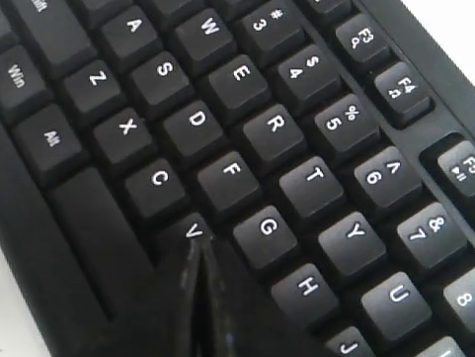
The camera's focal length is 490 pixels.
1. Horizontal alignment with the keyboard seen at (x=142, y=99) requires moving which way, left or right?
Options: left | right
left
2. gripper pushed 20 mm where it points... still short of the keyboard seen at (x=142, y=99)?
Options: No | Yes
Yes
